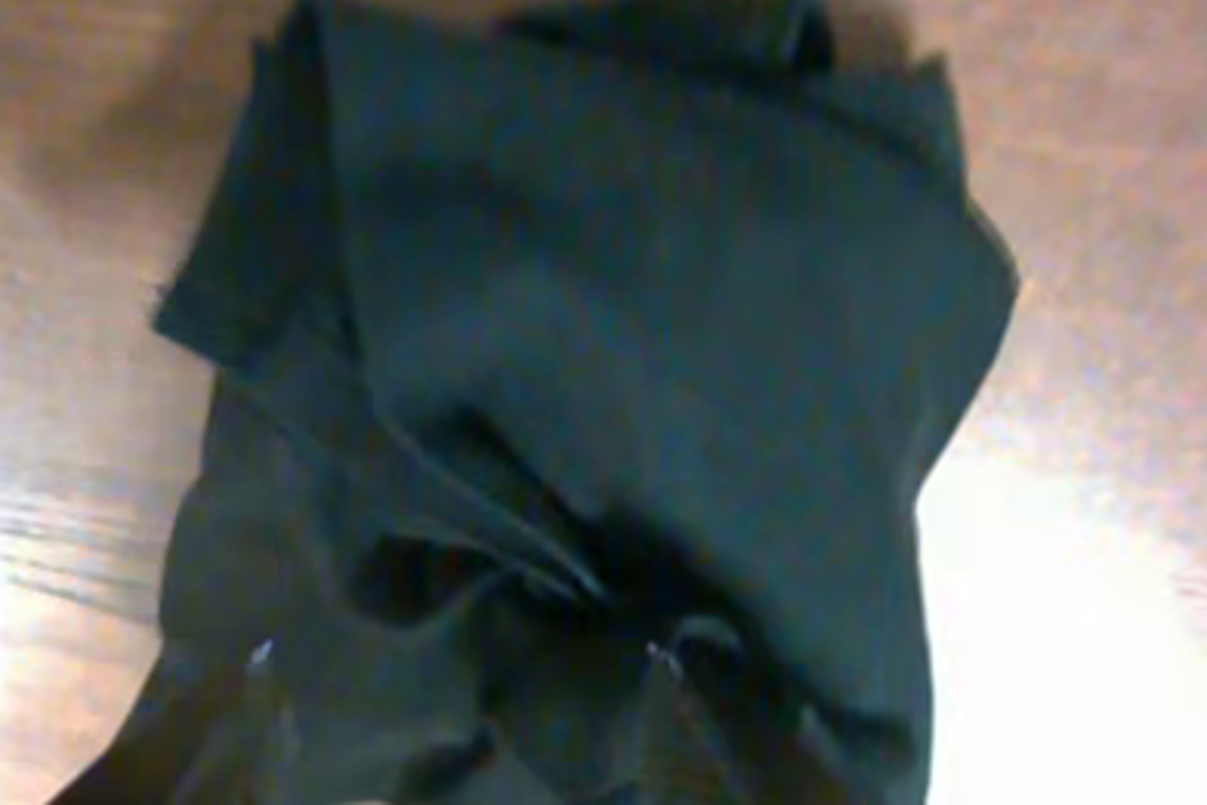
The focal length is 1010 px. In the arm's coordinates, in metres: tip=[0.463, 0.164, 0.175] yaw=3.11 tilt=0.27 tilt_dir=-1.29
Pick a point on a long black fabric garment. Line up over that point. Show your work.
Long black fabric garment: pixel (591, 297)
Where the gripper would land: (518, 370)
Error right in the image: about 0.016 m
Error up in the image: about 0.018 m
Image right, in the arm's axes = (cos(yaw), sin(yaw)) = (cos(3.11), sin(3.11)) = (-1.000, 0.032)
Image up, in the arm's axes = (-sin(yaw), cos(yaw)) = (-0.032, -1.000)
Move = error right * image right + error up * image up = 0.016 * (-1.000, 0.032) + 0.018 * (-0.032, -1.000) = (-0.017, -0.017) m
Target = tip + move = (0.463, 0.164) + (-0.017, -0.017) = (0.446, 0.147) m
Distance to move = sqrt((-0.017)^2 + (-0.017)^2) = 0.024 m
Lined up already (within 0.02 m)? 0.024 >= 0.02, so no
